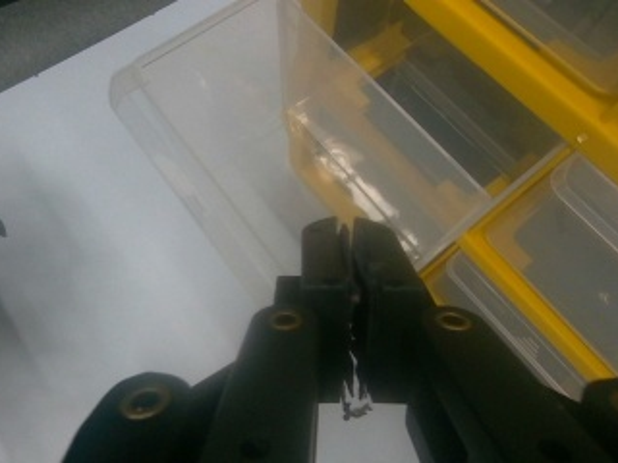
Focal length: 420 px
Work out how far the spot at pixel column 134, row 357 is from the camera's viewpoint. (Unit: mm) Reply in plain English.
I'd estimate 297 mm.
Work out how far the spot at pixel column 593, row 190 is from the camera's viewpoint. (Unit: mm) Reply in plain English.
I'd estimate 135 mm.
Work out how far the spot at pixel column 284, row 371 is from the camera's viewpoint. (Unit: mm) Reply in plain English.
I'd estimate 60 mm.
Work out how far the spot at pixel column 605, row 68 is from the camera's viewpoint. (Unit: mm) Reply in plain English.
I'd estimate 120 mm.
